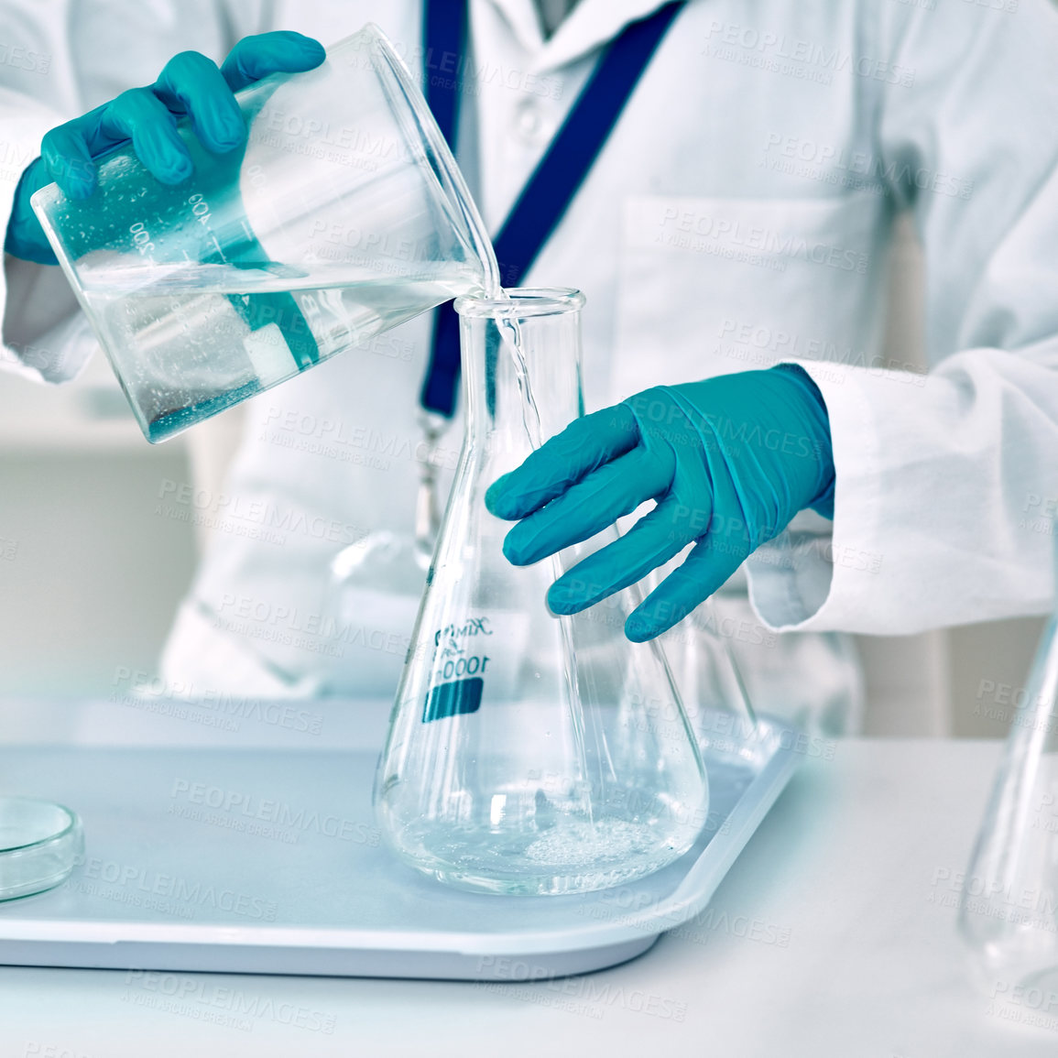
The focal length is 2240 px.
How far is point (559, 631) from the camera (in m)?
0.823
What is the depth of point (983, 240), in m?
1.152
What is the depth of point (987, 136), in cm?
112.9
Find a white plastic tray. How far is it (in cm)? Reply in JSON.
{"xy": [132, 884], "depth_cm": 83.3}
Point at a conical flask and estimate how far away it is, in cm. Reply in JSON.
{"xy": [522, 674], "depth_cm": 81.3}
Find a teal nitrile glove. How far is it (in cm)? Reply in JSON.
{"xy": [692, 485], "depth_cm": 86.8}
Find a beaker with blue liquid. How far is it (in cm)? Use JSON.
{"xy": [274, 238], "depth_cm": 81.8}
